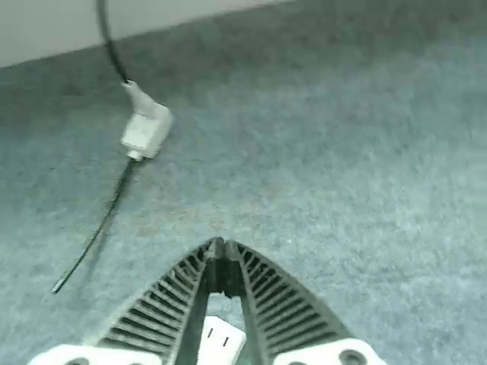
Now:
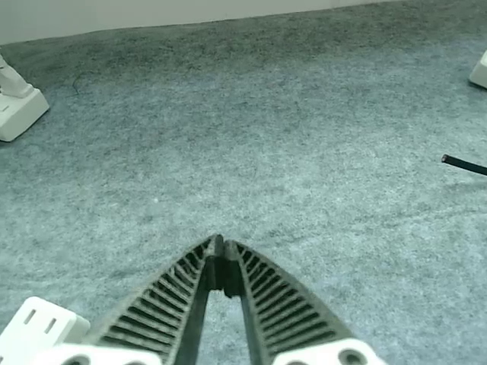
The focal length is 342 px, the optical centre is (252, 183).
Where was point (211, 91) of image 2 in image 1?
[320, 100]
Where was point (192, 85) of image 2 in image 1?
[300, 91]
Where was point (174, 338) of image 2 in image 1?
on the gripper
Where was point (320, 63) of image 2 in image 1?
[433, 59]
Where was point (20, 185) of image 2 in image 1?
[167, 204]
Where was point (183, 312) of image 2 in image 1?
on the gripper
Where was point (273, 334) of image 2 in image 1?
on the gripper
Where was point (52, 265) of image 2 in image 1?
hidden
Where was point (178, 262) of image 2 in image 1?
on the gripper
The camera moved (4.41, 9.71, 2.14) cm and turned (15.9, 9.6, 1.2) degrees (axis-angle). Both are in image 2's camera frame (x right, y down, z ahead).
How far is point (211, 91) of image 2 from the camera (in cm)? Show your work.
In image 1: (320, 100)
Lens distortion: small
With the camera's turn undone = (320, 100) rotated by (-15.9, -9.6, -1.2) degrees = (260, 197)
Shift in y = 197 − 91 = 106 px
Pixels from centre = 197 − 183 = 14 px
Depth = (focal length × move down − pixels from centre × move ahead) ÷ shift = (342 × 9.71 − 14 × 2.14) ÷ 106 = (3320.82 − 29.96) ÷ 106 = 3290.86 ÷ 106 = 31.0 cm
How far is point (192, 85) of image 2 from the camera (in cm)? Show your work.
In image 1: (300, 91)
Lens distortion: small
With the camera's turn undone = (300, 91) rotated by (-15.9, -9.6, -1.2) degrees = (241, 188)
Shift in y = 188 − 85 = 103 px
Pixels from centre = 188 − 183 = 5 px
Depth = (focal length × move down − pixels from centre × move ahead) ÷ shift = (342 × 9.71 − 5 × 2.14) ÷ 103 = (3320.82 − 10.7) ÷ 103 = 3310.12 ÷ 103 = 32.1 cm
